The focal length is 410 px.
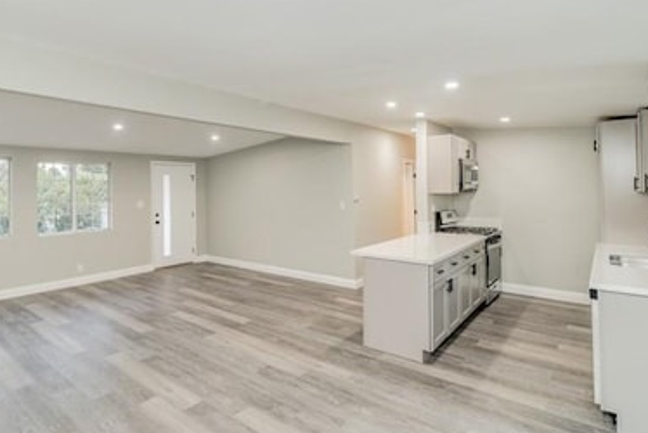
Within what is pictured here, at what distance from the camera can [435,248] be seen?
429 centimetres

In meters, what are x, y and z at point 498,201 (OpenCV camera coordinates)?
(2.40, -0.27, 6.28)

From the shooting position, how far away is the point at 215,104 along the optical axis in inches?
142

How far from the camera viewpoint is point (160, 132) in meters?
5.46

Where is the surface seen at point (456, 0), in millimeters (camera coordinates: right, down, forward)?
(597, -1019, 1924)

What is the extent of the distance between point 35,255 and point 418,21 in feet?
19.7

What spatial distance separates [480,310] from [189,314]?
3484 millimetres

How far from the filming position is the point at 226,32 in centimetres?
218

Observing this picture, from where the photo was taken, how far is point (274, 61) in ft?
9.12

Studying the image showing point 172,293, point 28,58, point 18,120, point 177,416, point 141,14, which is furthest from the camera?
point 172,293

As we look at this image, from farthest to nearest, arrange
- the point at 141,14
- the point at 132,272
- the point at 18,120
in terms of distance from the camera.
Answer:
the point at 132,272 → the point at 18,120 → the point at 141,14

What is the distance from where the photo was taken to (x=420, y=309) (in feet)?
12.4

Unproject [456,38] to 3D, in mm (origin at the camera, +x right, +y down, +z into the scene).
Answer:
(755, -1067, 2460)

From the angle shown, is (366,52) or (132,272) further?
(132,272)

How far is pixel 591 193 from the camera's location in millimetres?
5794

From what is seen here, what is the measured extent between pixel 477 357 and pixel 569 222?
294 cm

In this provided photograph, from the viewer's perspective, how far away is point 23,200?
5.37m

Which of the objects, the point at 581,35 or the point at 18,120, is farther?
the point at 18,120

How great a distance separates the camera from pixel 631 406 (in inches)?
114

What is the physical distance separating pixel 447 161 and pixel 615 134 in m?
1.87

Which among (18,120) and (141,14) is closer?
(141,14)

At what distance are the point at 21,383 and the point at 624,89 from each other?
18.2 feet

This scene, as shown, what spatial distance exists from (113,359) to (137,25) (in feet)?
9.61
